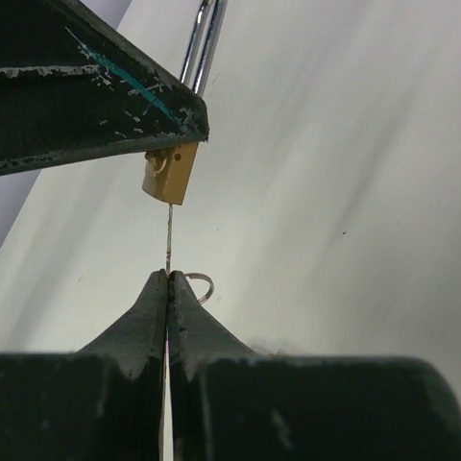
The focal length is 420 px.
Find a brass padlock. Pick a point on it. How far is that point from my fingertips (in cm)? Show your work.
Where the fingertips would meet: at (167, 278), depth: about 15.0 cm
Brass padlock: at (169, 162), depth: about 13.9 cm
Forward = object depth - fingertip depth = 13.9 - 15.0 = -1.1 cm
Right of the fingertips: about 0.1 cm
Down from the fingertips: about -4.0 cm
Total distance = sqrt(forward^2 + right^2 + down^2) = sqrt((-1.1)^2 + 0.1^2 + (-4.0)^2) = 4.1 cm
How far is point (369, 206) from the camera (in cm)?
25.1
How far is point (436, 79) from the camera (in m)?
0.25
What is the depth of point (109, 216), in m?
0.47
